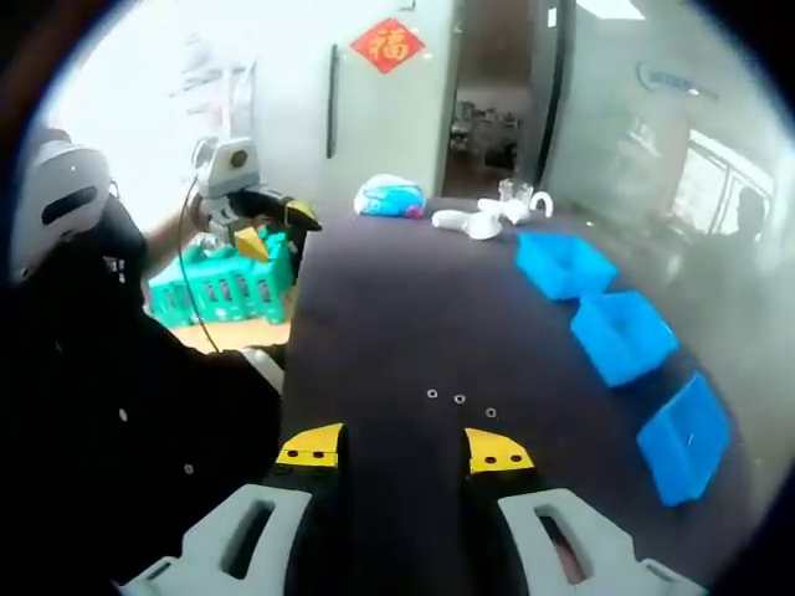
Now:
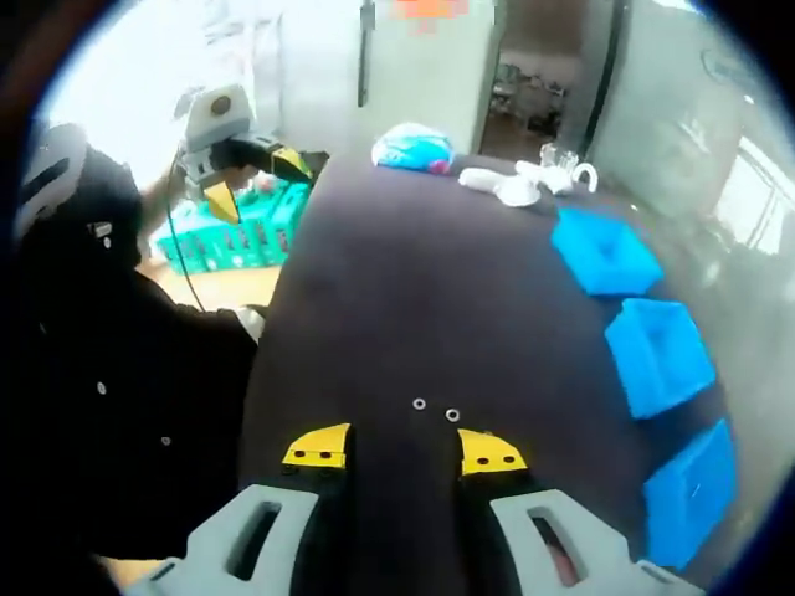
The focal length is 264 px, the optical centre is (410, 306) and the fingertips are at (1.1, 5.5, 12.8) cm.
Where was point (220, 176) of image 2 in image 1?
[245, 222]
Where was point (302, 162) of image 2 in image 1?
[312, 212]
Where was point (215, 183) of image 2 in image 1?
[243, 227]
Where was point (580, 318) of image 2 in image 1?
[548, 319]
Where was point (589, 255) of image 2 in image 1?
[549, 267]
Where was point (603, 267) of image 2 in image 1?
[562, 275]
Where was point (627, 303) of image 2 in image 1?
[585, 297]
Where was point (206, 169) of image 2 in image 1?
[230, 215]
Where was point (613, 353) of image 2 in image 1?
[580, 341]
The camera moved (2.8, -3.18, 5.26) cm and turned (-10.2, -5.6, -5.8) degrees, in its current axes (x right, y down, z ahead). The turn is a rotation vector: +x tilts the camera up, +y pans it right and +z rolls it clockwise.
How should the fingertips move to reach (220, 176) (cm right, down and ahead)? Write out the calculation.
Match in image 1: (245, 222)
Lens distortion: too large to triangulate
Estimated depth ≈ 17.1 cm
Right of the camera ≈ -17.3 cm
Down from the camera ≈ -11.8 cm
From the fingertips = (right, down, depth) - fingertips = (-17.3, -11.8, 17.1) - (1.1, 5.5, 12.8) = (-18.4, -17.3, 4.3) cm
Between the fingers? no
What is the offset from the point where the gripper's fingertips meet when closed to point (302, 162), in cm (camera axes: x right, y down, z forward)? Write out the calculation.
Match in image 1: (312, 212)
Lens distortion: too large to triangulate
Estimated depth ≈ 20.0 cm
Right of the camera ≈ -9.9 cm
Down from the camera ≈ -13.2 cm
From the fingertips = (right, down, depth) - fingertips = (-9.9, -13.2, 20.0) - (1.1, 5.5, 12.8) = (-11.0, -18.7, 7.2) cm
Between the fingers? no
